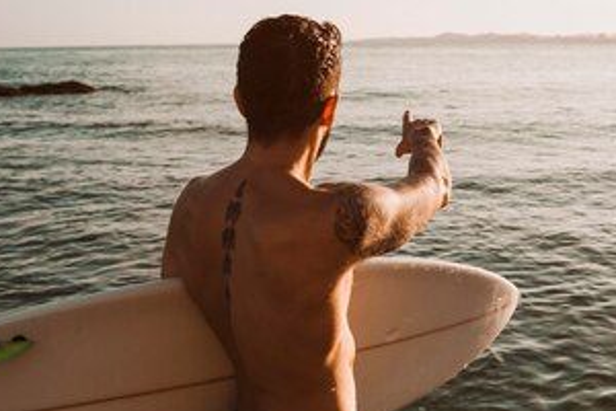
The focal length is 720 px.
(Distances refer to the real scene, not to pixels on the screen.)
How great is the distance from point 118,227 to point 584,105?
36705 mm

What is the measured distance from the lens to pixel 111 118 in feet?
136

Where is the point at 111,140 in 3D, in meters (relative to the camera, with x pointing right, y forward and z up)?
(-8.25, 32.04, 2.71)

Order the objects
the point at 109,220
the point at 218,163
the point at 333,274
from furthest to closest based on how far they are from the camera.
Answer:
the point at 218,163 → the point at 109,220 → the point at 333,274

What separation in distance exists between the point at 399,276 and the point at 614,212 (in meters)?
13.1

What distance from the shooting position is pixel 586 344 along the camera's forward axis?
28.0 feet

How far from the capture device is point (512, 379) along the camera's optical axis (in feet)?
25.3

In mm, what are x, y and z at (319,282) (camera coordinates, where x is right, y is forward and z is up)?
(41, 2404, -259)

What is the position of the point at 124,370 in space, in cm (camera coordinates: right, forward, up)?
(-97, 393, -89)

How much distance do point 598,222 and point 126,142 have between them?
2171 centimetres

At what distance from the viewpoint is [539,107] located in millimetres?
44002

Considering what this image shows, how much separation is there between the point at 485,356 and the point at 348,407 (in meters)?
6.10

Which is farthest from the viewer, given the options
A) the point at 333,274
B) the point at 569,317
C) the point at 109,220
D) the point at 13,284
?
the point at 109,220

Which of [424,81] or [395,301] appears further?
[424,81]

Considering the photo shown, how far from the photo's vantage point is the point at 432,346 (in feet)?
15.2

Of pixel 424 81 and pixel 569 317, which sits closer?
pixel 569 317

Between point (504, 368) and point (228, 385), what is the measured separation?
506 cm

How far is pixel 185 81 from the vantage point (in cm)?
8247

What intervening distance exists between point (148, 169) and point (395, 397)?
20.6 m

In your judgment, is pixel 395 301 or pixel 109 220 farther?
pixel 109 220

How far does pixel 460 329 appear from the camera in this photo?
4760 mm

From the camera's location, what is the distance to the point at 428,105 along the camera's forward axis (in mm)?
48588

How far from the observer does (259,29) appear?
8.10 ft
